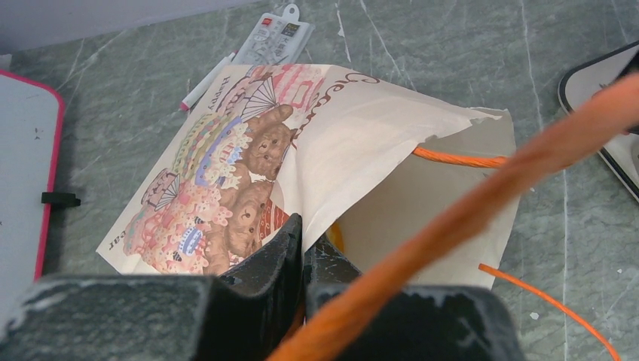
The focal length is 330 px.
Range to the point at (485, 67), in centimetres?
40.9
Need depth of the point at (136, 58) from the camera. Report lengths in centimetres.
47.1
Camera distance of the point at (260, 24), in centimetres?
46.3
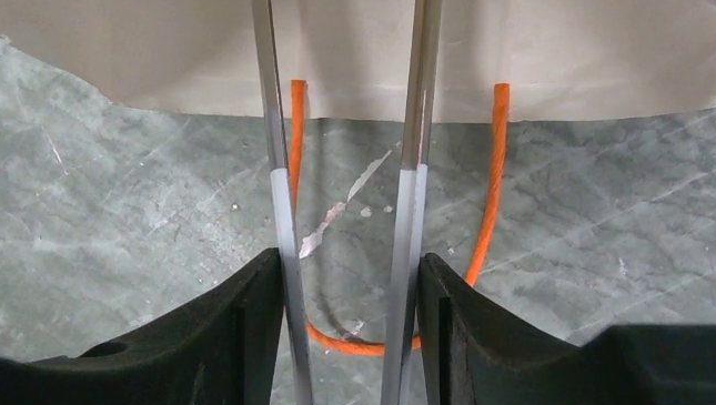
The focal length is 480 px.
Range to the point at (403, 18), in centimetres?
17.5
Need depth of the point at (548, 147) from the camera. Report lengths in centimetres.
17.6
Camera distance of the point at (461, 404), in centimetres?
8.0
